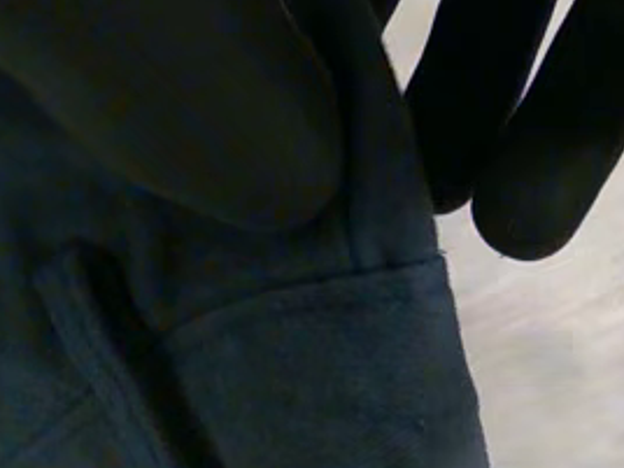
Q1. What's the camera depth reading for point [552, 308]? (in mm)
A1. Point [552, 308] has a depth from the camera of 577 mm.

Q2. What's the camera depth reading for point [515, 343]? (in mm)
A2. Point [515, 343] has a depth from the camera of 571 mm.

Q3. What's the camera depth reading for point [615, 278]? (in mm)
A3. Point [615, 278] has a depth from the camera of 581 mm.

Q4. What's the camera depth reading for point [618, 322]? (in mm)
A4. Point [618, 322] has a depth from the camera of 576 mm.

